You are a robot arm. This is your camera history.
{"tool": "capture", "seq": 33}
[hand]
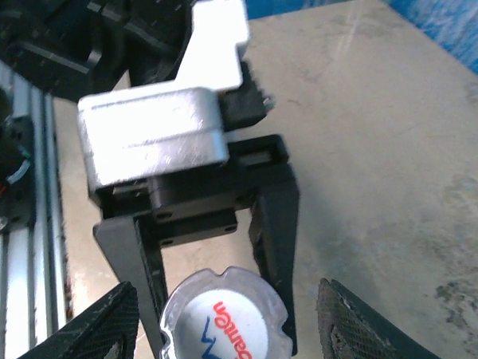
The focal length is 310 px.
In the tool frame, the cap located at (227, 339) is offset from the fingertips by 0.0 centimeters left, 2.4 centimeters down and 0.3 centimeters forward.
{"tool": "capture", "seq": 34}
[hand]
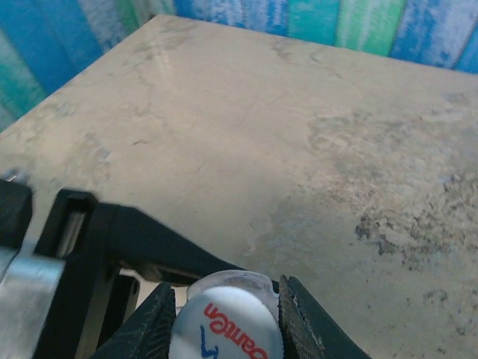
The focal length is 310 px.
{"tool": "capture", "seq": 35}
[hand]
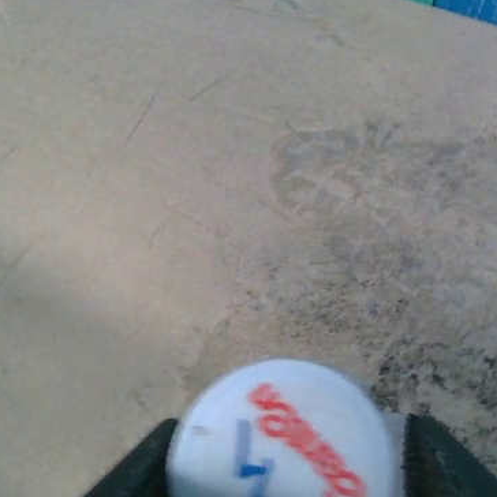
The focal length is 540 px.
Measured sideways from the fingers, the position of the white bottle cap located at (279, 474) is 0.3 centimeters left.
